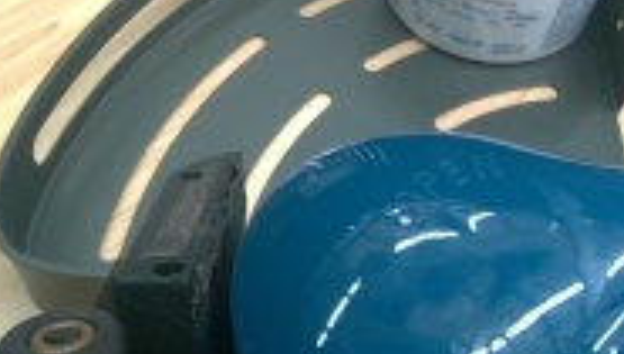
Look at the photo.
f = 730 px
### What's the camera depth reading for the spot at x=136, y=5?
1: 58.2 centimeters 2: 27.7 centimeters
2

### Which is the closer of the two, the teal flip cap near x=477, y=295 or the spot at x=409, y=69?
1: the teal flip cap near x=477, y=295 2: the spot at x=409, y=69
1

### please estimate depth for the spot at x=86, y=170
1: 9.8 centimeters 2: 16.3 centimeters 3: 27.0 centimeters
3

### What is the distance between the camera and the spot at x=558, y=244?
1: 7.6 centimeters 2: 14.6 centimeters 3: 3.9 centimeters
1

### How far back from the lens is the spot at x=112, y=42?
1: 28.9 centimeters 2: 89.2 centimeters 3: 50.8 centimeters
1

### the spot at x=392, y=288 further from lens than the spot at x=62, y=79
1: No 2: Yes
1

